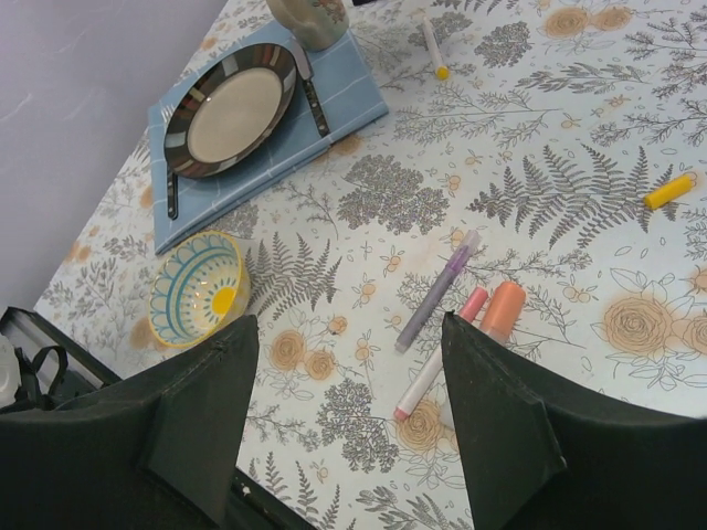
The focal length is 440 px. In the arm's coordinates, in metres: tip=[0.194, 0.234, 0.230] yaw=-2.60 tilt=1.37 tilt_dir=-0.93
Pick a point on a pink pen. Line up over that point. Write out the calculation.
Pink pen: at (428, 374)
Where the gripper would land: (481, 415)
Offset right in the picture ≈ -0.035 m
Offset up in the picture ≈ 0.033 m
Picture right, in the arm's axes = (cos(yaw), sin(yaw)) = (cos(-2.60), sin(-2.60)) = (-0.857, -0.516)
Picture up, in the arm's axes = (-sin(yaw), cos(yaw)) = (0.516, -0.857)
Move = offset right · picture right + offset up · picture up = -0.035 · (-0.857, -0.516) + 0.033 · (0.516, -0.857) = (0.047, -0.010) m
New position = tip + move = (0.194, 0.234) + (0.047, -0.010) = (0.241, 0.224) m
Distance to move = √(0.047² + (-0.010)²) = 0.048 m
Already lined up (within 0.02 m)? 0.048 ≥ 0.02, so no
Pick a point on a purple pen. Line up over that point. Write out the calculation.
Purple pen: at (467, 245)
Where the gripper would land: (481, 415)
Offset right in the picture ≈ 0.009 m, ignoring height (the point only appears left of the landing spot because of the viewpoint)
Offset up in the picture ≈ 0.137 m
Picture right, in the arm's axes = (cos(yaw), sin(yaw)) = (cos(-2.60), sin(-2.60)) = (-0.857, -0.516)
Picture up, in the arm's axes = (-sin(yaw), cos(yaw)) = (0.516, -0.857)
Move = offset right · picture right + offset up · picture up = 0.009 · (-0.857, -0.516) + 0.137 · (0.516, -0.857) = (0.063, -0.122) m
New position = tip + move = (0.194, 0.234) + (0.063, -0.122) = (0.257, 0.112) m
Distance to move = √(0.063² + (-0.122)²) = 0.137 m
Already lined up (within 0.02 m)? 0.137 ≥ 0.02, so no
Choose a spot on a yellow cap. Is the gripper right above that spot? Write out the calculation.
Yellow cap: at (678, 187)
Where the gripper would land: (481, 415)
Offset right in the picture ≈ 0.166 m
Offset up in the picture ≈ 0.150 m
Picture right, in the arm's axes = (cos(yaw), sin(yaw)) = (cos(-2.60), sin(-2.60)) = (-0.857, -0.516)
Picture up, in the arm's axes = (-sin(yaw), cos(yaw)) = (0.516, -0.857)
Move = offset right · picture right + offset up · picture up = 0.166 · (-0.857, -0.516) + 0.150 · (0.516, -0.857) = (-0.065, -0.214) m
New position = tip + move = (0.194, 0.234) + (-0.065, -0.214) = (0.129, 0.020) m
Distance to move = √((-0.065)² + (-0.214)²) = 0.224 m
Lined up (within 0.02 m)? 0.224 ≥ 0.02, so no
